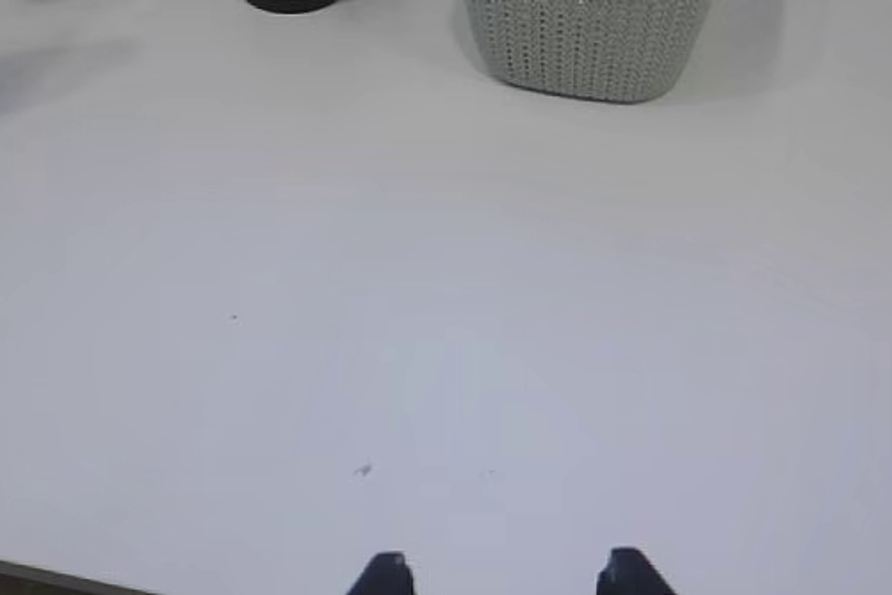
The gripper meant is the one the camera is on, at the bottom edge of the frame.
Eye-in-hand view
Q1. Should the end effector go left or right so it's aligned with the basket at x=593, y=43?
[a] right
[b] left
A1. a

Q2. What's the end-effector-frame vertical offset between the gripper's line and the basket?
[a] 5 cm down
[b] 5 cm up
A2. b

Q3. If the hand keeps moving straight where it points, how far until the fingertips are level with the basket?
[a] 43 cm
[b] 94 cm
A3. a

